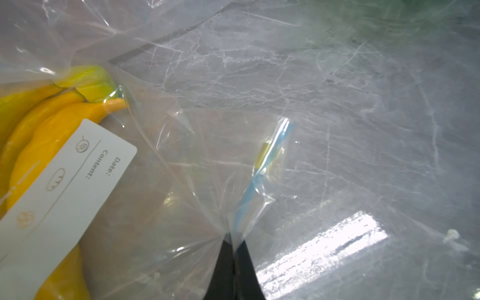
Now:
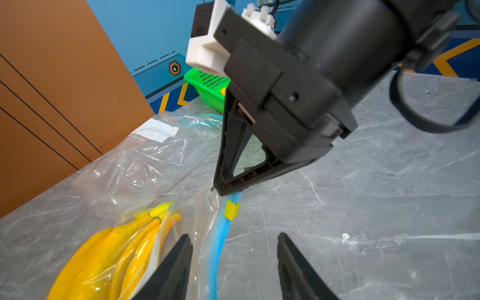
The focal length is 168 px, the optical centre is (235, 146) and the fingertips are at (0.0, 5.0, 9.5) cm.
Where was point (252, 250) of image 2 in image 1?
[294, 197]
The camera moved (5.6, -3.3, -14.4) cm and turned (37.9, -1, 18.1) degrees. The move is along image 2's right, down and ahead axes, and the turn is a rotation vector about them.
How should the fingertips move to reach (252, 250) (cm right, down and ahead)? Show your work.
Match in image 1: (294, 197)
Lens distortion: small
Corrected for the turn = (294, 197) rotated by (-37.9, 1, -18.1) degrees = (377, 337)
Shift in x = 377 - 252 = 125 px
Pixels from centre = 377 - 235 = 142 px
Depth = (focal length × move right - pixels from centre × move ahead) / shift = (168 × 5.6 - 142 × (-14.4)) / 125 = (940.8 - (-2044.8)) / 125 = 2985.6 / 125 = 23.9 cm
Right of the camera ≈ 2.4 cm
Down from the camera ≈ 13.9 cm
From the fingertips = (right, down, depth) - fingertips = (2.4, 13.9, 23.9) - (0.0, 5.0, 9.5) = (2.4, 8.9, 14.4) cm
Would the fingertips close on that exact spot? no
